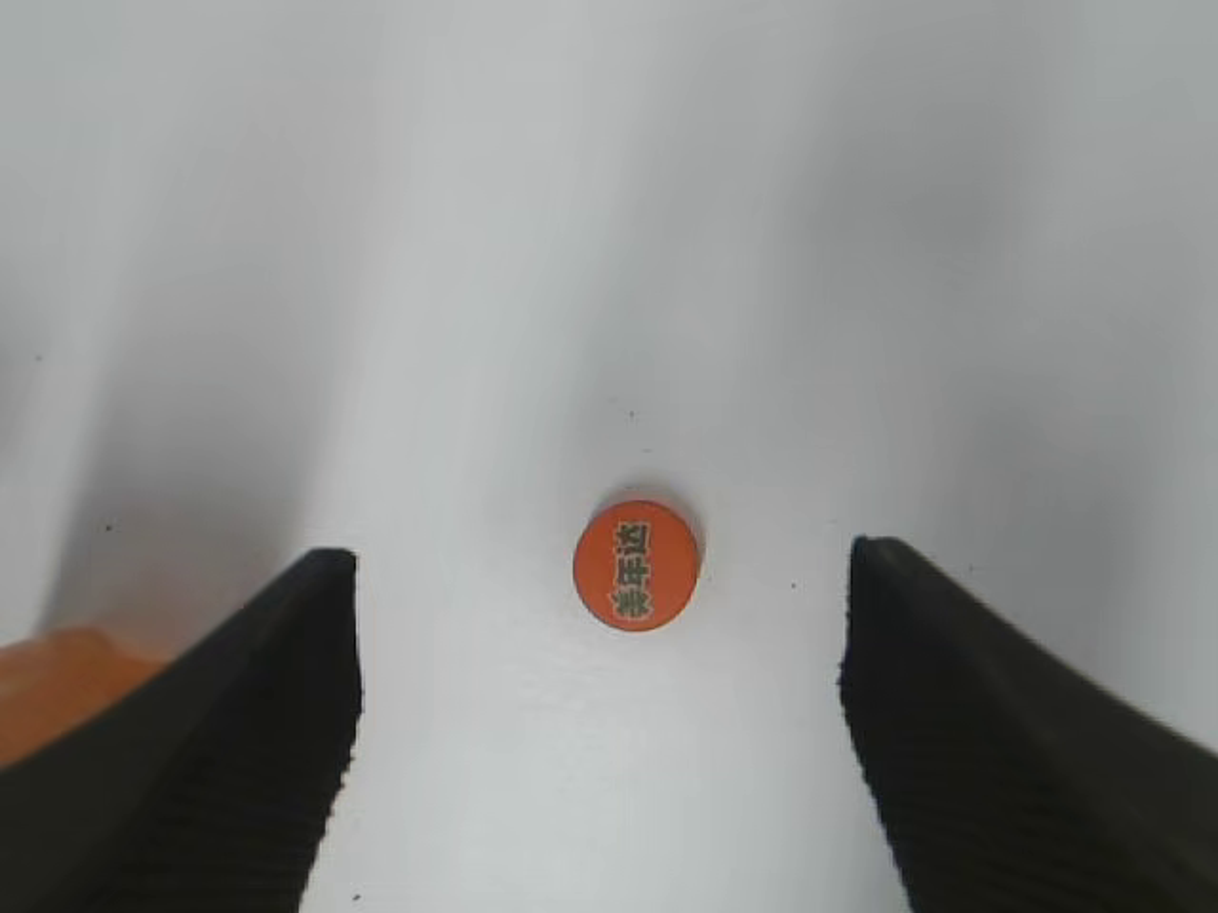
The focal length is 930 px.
width across the orange cap at pixel 636,556 (millimeters): 27
camera depth of the orange cap at pixel 636,556 (millimeters): 202
